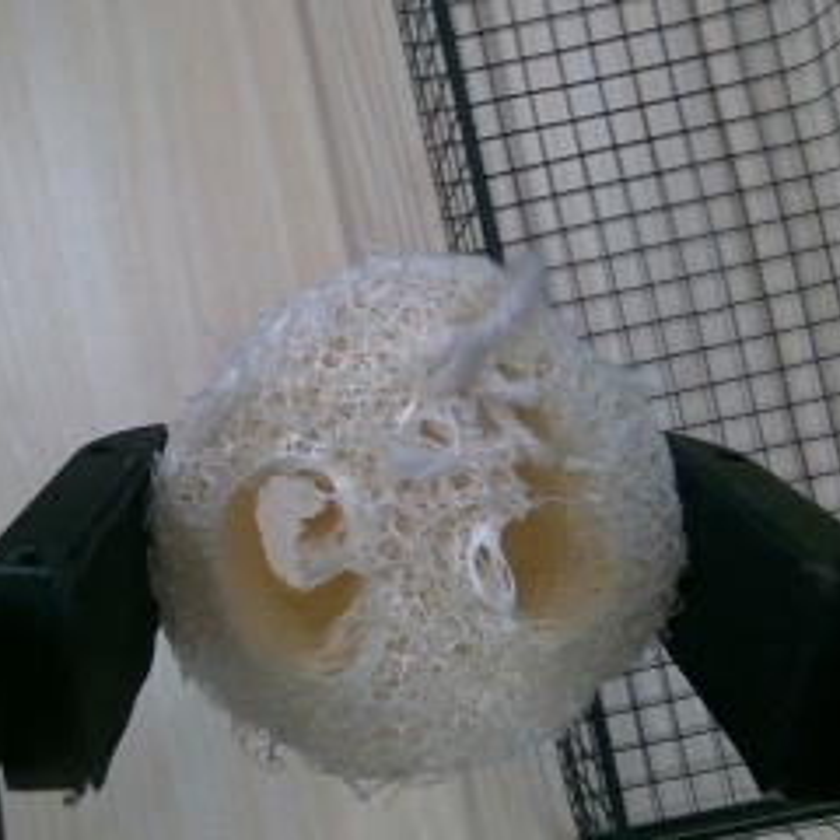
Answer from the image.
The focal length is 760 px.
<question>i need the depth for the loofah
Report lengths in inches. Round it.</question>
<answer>3</answer>
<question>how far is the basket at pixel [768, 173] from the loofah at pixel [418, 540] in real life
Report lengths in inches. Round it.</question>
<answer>11</answer>
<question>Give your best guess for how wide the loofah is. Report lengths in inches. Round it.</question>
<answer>2</answer>
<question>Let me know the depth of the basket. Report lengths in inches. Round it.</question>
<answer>11</answer>
